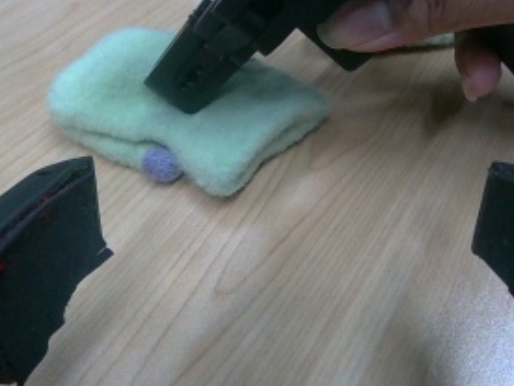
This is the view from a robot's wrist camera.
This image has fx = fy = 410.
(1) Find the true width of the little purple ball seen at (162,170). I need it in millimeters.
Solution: I'd estimate 16 millimeters.
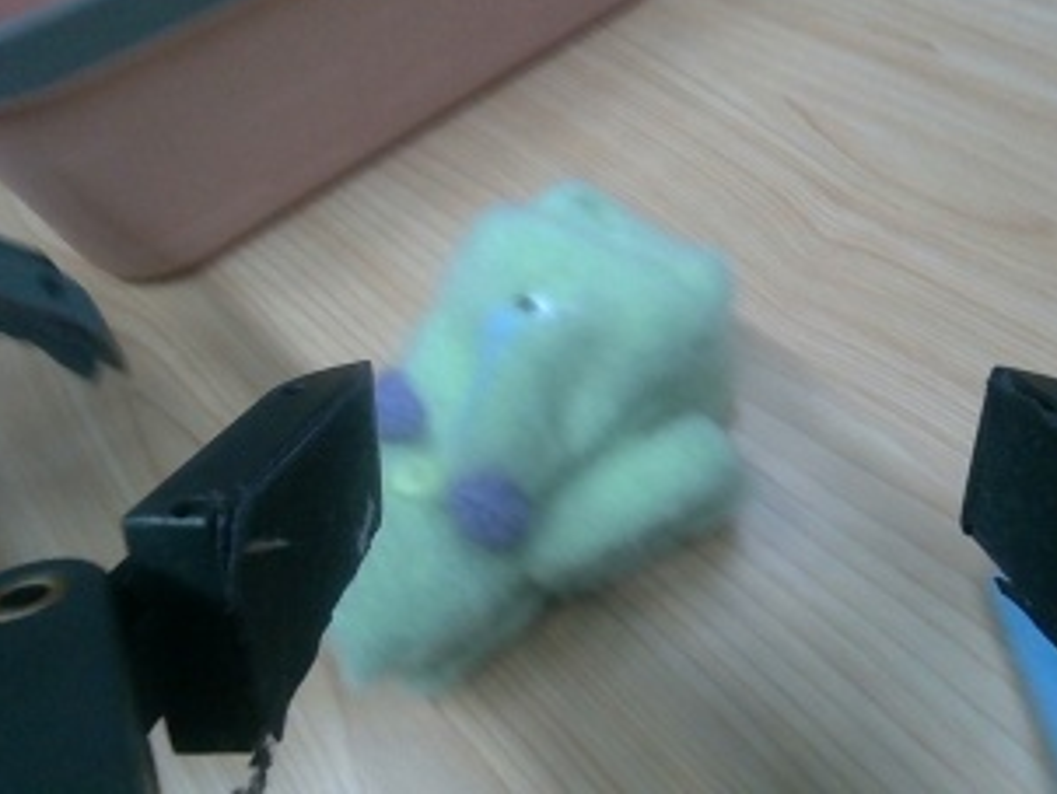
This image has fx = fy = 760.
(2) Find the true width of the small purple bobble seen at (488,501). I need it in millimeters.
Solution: I'd estimate 17 millimeters.
